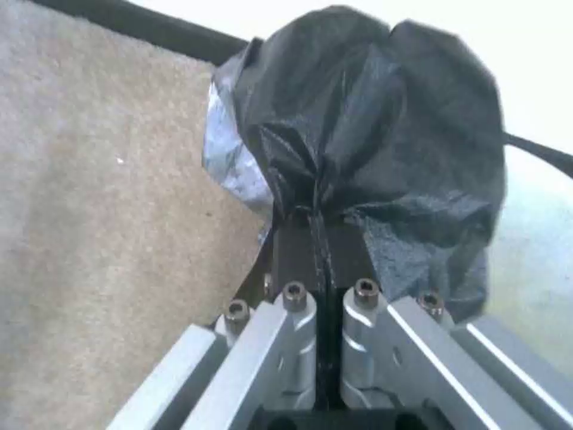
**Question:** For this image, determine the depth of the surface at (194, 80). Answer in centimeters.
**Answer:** Looks like 49.7 cm.

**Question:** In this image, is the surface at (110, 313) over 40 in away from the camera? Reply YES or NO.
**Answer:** NO.

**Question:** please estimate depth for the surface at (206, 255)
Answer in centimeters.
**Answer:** 42.6 cm from the camera.

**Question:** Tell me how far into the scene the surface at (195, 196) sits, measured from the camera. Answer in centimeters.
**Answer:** Around 44.6 cm.

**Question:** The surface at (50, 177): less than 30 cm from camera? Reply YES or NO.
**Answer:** NO.

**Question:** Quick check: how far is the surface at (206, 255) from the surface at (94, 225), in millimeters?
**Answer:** The distance is about 165 mm.

